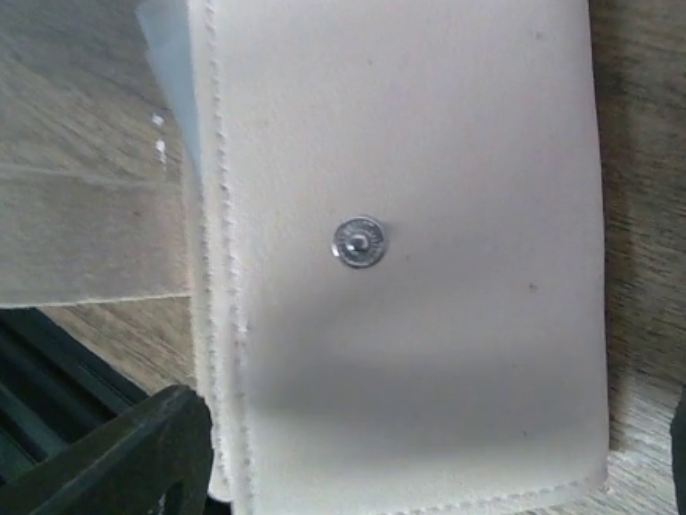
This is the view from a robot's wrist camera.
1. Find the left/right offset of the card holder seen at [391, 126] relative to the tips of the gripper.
Left 0.009 metres
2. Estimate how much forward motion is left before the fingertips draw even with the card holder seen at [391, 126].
0.030 metres
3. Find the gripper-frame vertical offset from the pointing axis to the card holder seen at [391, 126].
Up 0.039 metres
